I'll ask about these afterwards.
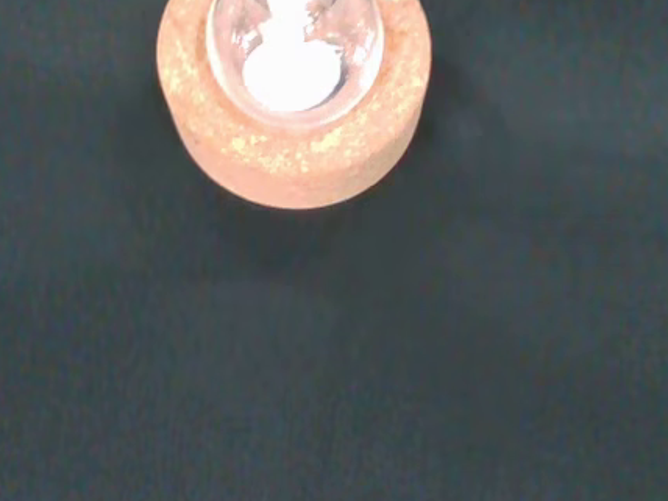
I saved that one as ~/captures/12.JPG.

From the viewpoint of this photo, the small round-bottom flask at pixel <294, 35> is 25.7 centimetres away.
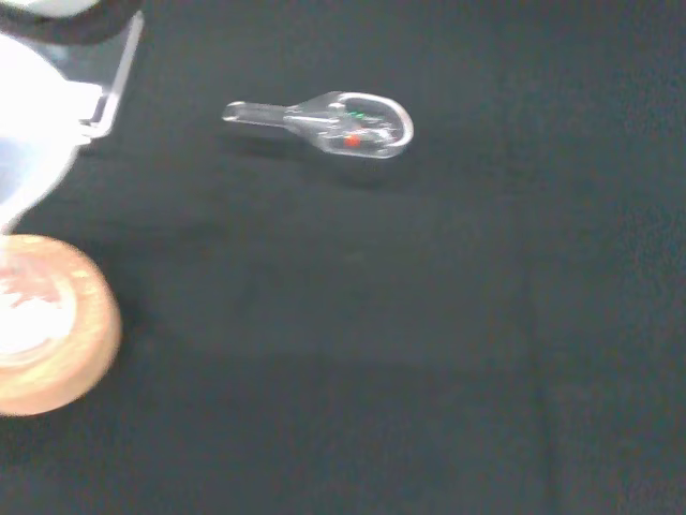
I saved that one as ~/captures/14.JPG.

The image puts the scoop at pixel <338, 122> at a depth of 38.1 centimetres.
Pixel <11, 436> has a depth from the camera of 29.8 centimetres.
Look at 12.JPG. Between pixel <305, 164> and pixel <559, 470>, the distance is 11.3 centimetres.
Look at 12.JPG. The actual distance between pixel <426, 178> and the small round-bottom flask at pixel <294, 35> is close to 6.5 centimetres.
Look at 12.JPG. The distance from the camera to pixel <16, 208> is 28.9 centimetres.
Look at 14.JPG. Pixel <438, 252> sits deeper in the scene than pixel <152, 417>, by 6.3 centimetres.
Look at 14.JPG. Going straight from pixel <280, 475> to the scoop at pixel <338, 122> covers 19.7 centimetres.
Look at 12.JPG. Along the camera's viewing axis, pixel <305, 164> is 26.5 centimetres out.
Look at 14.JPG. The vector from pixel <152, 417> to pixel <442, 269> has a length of 17.2 centimetres.
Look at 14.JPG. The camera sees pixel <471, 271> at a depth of 37.3 centimetres.
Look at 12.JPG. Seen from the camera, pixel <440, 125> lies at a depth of 30.0 centimetres.
